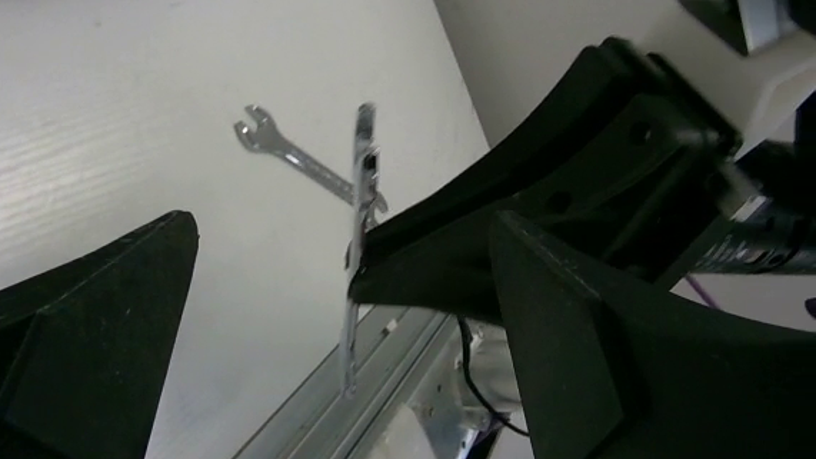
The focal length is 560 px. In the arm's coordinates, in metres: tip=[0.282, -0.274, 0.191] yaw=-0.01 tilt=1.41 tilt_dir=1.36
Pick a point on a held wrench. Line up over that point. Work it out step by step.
Held wrench: at (359, 226)
Going straight down, the gripper lands at: (33, 306)
Offset right in the image ≈ 0.036 m
Offset up in the image ≈ 0.013 m
Image right, in the arm's axes = (cos(yaw), sin(yaw)) = (cos(-0.01), sin(-0.01)) = (1.000, -0.010)
Image up, in the arm's axes = (-sin(yaw), cos(yaw)) = (0.010, 1.000)
Move = offset right * image right + offset up * image up = 0.036 * (1.000, -0.010) + 0.013 * (0.010, 1.000) = (0.036, 0.013) m
New position = tip + move = (0.282, -0.274) + (0.036, 0.013) = (0.318, -0.261) m
Length of the move = sqrt(0.036^2 + 0.013^2) = 0.038 m
Lined up to begin with (within 0.02 m)? 0.038 >= 0.02, so no
